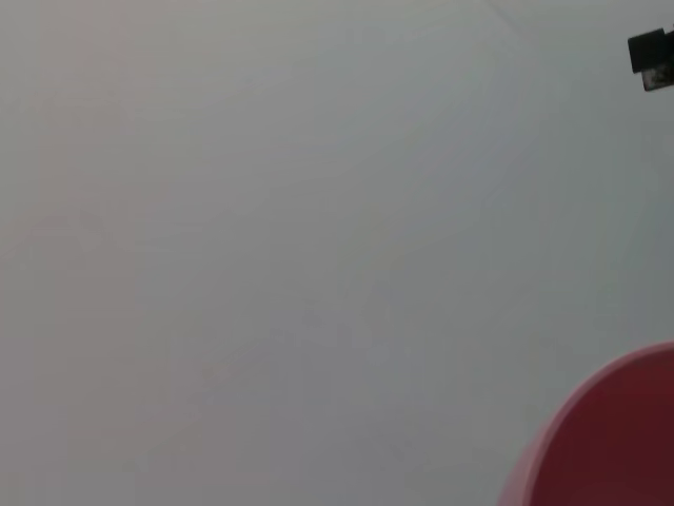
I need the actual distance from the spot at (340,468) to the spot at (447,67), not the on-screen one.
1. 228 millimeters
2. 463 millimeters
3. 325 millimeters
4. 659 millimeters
2
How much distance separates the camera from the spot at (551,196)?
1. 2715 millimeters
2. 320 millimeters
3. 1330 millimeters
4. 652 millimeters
4
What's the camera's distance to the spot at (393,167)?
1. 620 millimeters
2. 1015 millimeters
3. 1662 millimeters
1
